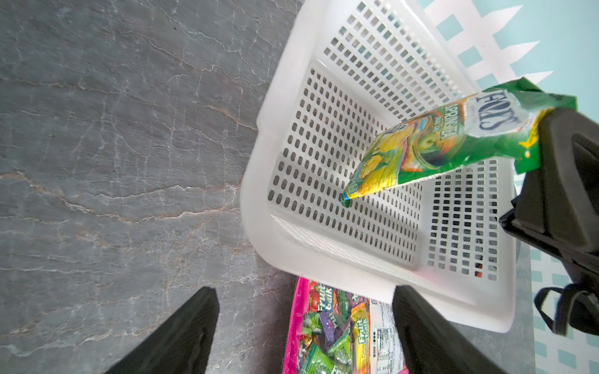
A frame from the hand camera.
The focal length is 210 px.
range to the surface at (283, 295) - 8 inches
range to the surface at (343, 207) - 11 inches
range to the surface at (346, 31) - 9 inches
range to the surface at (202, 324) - 3 inches
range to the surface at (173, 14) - 8 inches
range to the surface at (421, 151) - 7 inches
